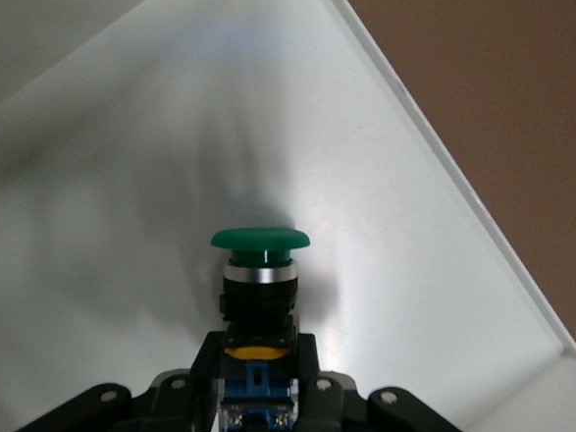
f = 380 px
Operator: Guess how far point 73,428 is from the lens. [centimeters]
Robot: 9.7
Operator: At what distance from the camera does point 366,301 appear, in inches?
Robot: 7.0
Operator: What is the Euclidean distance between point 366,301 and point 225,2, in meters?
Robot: 0.148
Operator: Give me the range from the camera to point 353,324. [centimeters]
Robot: 17.9
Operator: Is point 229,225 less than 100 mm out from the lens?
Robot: Nope.
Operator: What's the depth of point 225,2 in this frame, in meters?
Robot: 0.163
